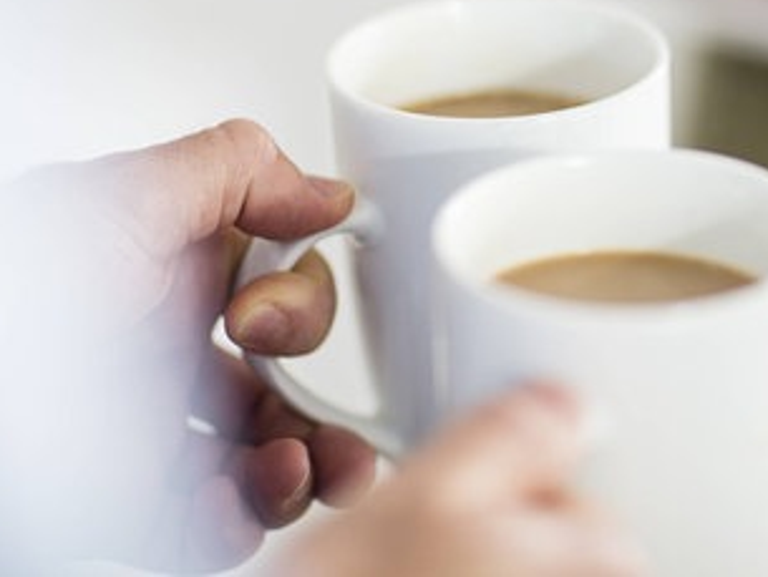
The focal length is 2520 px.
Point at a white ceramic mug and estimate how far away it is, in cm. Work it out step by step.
Location: (457, 157)
Opposite edges: (290, 399), (567, 1)
Size in pixels = √((567 - 290)² + (399 - 1)²) = 485 px
True size ≈ 12.1 cm
Depth = focal length × true size / size in pixels = 2520 × 12.1 / 485 = 62.9 cm
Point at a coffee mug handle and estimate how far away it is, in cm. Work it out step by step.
Location: (275, 366)
Opposite edges: (298, 240), (336, 424)
Size in pixels = √((336 - 298)² + (424 - 240)²) = 188 px
True size ≈ 4.6 cm
Depth = focal length × true size / size in pixels = 2520 × 4.6 / 188 = 61.7 cm
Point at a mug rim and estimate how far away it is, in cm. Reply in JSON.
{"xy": [623, 311], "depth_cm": 52.4}
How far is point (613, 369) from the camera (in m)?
0.519
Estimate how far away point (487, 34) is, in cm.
68.4
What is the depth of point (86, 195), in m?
0.611
